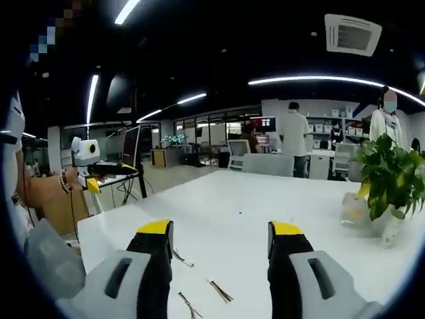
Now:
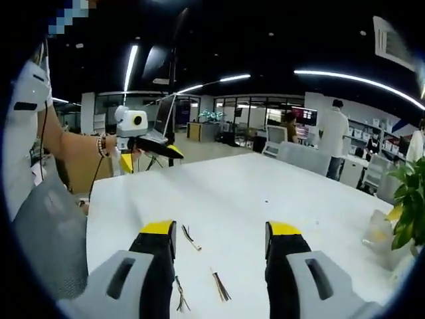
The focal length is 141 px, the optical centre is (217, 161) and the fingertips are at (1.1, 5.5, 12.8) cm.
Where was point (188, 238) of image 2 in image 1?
[179, 258]
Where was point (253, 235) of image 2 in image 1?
[236, 244]
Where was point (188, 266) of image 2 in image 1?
[186, 282]
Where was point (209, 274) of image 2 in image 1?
[206, 283]
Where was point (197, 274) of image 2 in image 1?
[196, 286]
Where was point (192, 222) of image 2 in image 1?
[180, 244]
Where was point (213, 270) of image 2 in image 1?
[209, 280]
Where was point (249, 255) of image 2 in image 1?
[239, 260]
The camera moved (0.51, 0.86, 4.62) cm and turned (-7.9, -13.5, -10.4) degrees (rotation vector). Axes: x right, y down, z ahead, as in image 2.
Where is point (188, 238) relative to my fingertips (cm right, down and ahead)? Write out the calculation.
Match in image 1: (179, 258)
Lens distortion: too large to triangulate
Depth ≈ 30.1 cm
Right of the camera ≈ -7.0 cm
Down from the camera ≈ 18.6 cm
From the fingertips = (right, down, depth) - fingertips = (-7.0, 18.6, 30.1) - (1.1, 5.5, 12.8) = (-8.1, 13.1, 17.3) cm
Between the fingers? no
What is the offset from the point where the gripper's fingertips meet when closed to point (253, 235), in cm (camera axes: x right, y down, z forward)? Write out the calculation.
Match in image 1: (236, 244)
Lens distortion: too large to triangulate
Depth ≈ 32.3 cm
Right of the camera ≈ 9.2 cm
Down from the camera ≈ 19.2 cm
From the fingertips = (right, down, depth) - fingertips = (9.2, 19.2, 32.3) - (1.1, 5.5, 12.8) = (8.1, 13.7, 19.5) cm
Between the fingers? no
